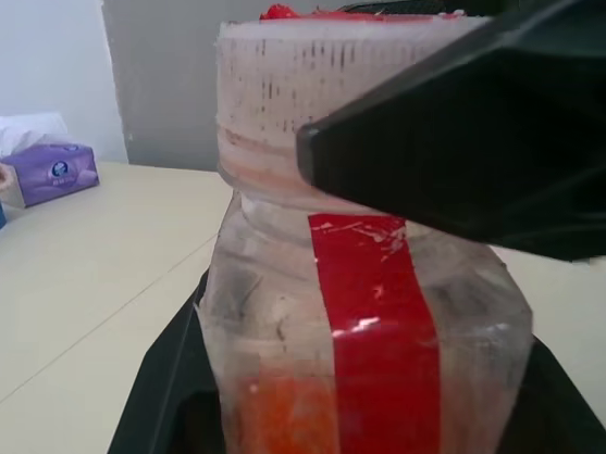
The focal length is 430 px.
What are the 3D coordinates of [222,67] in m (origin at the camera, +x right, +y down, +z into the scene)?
(-0.011, -0.023, 0.060)

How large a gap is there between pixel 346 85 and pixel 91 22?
34.18 inches

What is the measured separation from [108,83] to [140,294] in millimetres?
593

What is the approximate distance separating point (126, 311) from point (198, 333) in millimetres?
309

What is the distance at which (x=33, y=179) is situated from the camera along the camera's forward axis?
0.566 meters

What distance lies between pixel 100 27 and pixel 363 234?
2.895 feet

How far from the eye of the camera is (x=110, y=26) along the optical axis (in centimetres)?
77.0

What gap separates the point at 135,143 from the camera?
841mm

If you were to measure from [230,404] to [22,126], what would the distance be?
67.4 cm

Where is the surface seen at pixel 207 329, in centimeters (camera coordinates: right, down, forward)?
(-1.4, 1.5, 6.3)

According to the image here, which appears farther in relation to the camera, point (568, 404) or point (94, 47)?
point (94, 47)

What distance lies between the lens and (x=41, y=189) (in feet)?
1.892

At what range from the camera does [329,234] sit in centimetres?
6.1

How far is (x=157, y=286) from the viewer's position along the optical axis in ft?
1.234

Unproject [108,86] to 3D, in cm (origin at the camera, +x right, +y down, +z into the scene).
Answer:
(-37.0, -26.8, 79.7)

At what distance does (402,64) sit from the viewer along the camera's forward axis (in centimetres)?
5.4

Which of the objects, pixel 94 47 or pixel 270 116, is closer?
pixel 270 116

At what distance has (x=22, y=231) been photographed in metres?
0.500

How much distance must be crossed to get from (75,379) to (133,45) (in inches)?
26.69

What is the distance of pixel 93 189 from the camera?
2.095 feet
